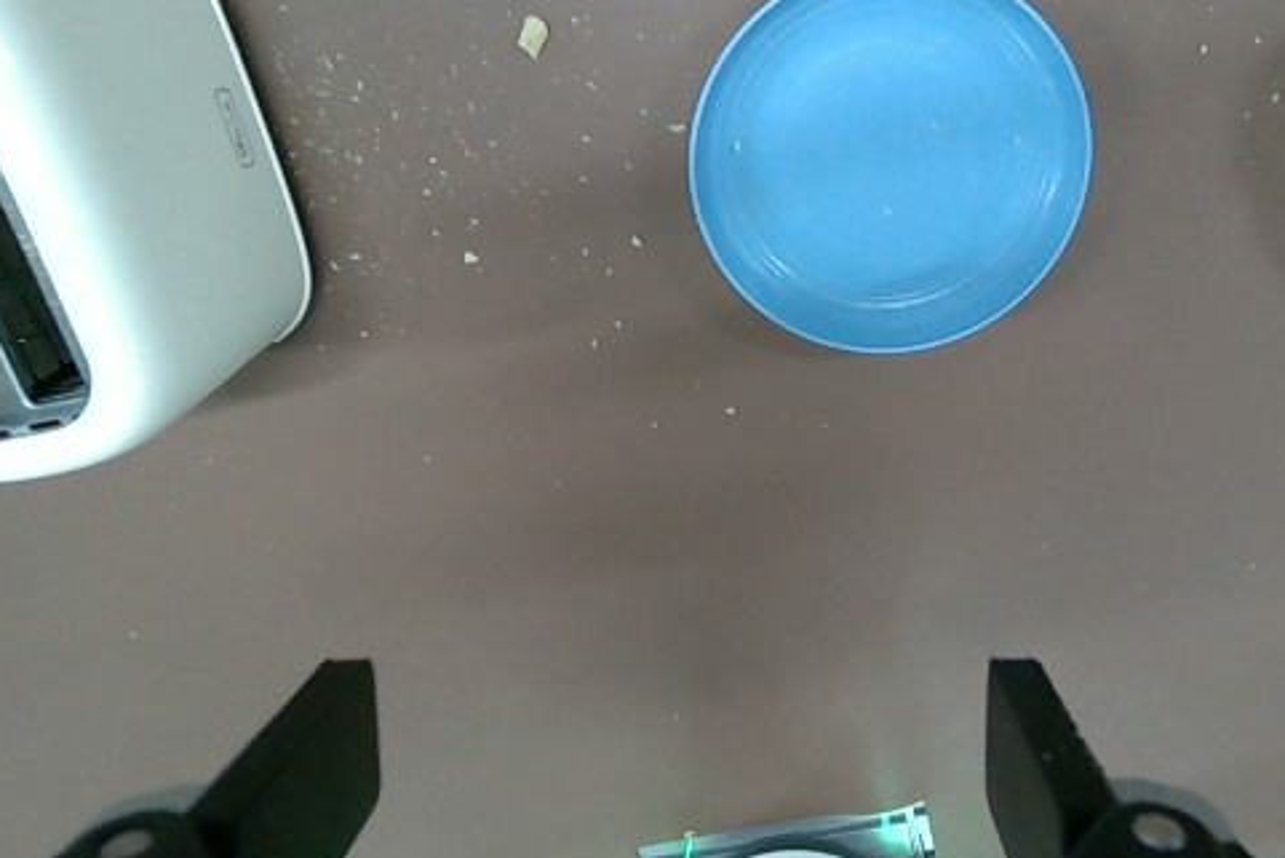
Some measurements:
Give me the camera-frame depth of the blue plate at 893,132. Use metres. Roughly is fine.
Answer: 0.52 m.
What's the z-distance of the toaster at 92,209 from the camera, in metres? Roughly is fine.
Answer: 0.38 m.
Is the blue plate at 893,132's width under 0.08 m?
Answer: No.
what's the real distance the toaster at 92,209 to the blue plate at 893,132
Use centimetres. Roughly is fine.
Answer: 35 cm.
